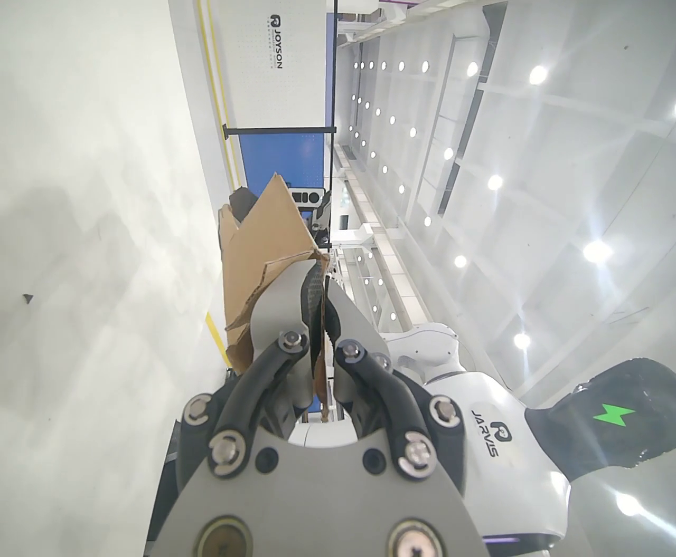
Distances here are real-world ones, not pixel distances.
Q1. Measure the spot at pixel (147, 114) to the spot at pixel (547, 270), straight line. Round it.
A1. Around 4.4 m, point to point.

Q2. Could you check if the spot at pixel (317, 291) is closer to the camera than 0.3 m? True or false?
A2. true

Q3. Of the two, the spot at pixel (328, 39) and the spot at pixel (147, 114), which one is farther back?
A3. the spot at pixel (328, 39)

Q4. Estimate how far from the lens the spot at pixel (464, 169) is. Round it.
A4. It's about 4.4 m away.

